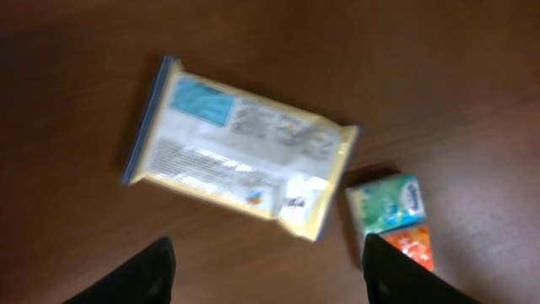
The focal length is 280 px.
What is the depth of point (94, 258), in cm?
30.2
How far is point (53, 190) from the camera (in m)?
0.298
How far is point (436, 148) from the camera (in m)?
0.326
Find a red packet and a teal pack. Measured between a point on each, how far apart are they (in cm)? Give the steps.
Red packet: pixel (409, 240), depth ≈ 29.9 cm
Teal pack: pixel (386, 203), depth ≈ 29.4 cm
Difference across the image ≈ 4.9 cm
Depth difference = 29.9 − 29.4 = 0.5 cm
Distance = √(difference across the image² + depth difference²) = √(4.9² + 0.5²) = 4.9 cm
